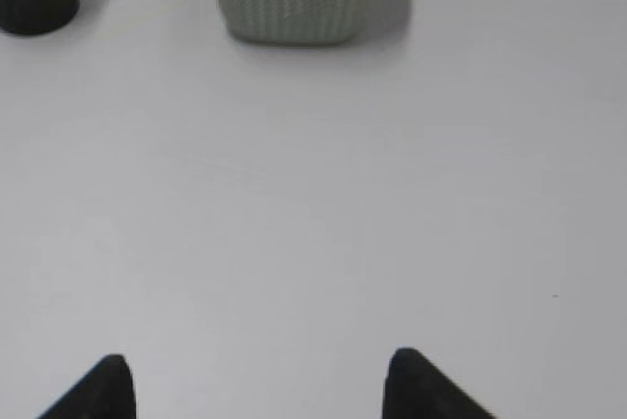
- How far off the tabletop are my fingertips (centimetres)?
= 21.8
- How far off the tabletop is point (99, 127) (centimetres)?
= 0.0
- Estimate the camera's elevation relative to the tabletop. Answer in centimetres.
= 33.4
